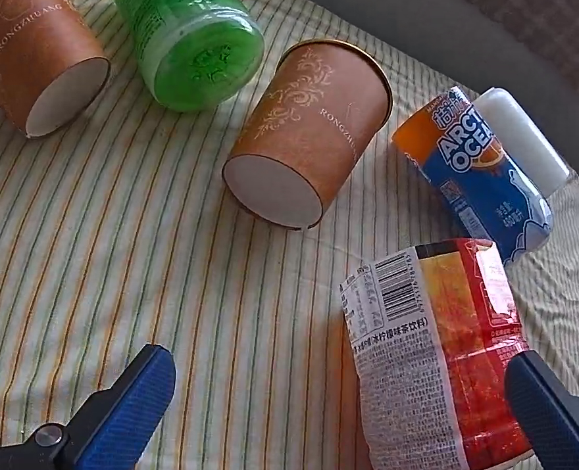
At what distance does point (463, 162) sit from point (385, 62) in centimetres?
14.9

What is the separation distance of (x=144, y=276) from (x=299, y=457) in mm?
104

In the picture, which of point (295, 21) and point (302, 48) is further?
point (295, 21)

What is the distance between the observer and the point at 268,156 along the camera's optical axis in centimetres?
16.4

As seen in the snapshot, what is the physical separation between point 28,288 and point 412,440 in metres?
0.163

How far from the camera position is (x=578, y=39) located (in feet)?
1.297

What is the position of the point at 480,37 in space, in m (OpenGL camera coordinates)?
(0.236, 0.254, -0.431)

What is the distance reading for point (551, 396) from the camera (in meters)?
0.074

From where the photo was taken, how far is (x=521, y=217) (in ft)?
0.740

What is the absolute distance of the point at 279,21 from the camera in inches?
11.48

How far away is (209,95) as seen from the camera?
0.207 m

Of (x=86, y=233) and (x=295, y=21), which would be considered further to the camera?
(x=295, y=21)

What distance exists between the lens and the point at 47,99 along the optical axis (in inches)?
5.64

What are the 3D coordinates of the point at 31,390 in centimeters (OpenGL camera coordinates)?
(-10.1, -5.8, -12.5)

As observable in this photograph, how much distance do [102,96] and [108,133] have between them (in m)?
0.026

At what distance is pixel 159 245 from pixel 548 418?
16.2cm

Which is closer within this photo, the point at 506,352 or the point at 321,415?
the point at 506,352

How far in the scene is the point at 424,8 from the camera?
409 mm

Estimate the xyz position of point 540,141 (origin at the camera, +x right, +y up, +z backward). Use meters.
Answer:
(0.192, 0.074, -0.264)

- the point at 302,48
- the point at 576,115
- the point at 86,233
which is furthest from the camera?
the point at 576,115

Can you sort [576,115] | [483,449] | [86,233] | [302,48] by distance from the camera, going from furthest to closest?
[576,115] → [302,48] → [86,233] → [483,449]

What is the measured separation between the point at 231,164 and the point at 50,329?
10.6 centimetres

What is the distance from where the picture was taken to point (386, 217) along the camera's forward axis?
250 mm
